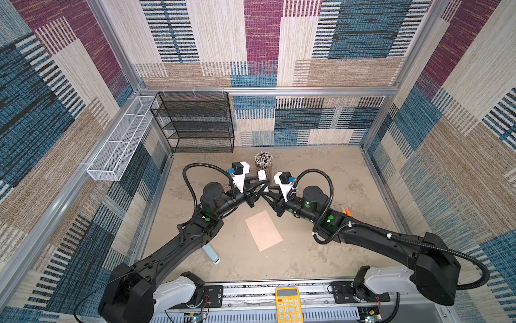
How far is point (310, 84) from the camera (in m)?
0.967
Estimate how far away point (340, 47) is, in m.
0.830
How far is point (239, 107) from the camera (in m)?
1.055
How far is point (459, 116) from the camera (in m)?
0.665
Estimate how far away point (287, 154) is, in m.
1.195
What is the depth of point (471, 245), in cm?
64.8
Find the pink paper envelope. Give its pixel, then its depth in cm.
(262, 228), 91.3 cm
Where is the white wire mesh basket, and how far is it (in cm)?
(135, 120), 87.2 cm
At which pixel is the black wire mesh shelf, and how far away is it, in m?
(191, 122), 1.114 m
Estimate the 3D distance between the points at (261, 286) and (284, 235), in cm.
21.9
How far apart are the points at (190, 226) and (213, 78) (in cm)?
66.9
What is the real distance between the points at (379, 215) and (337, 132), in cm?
50.5
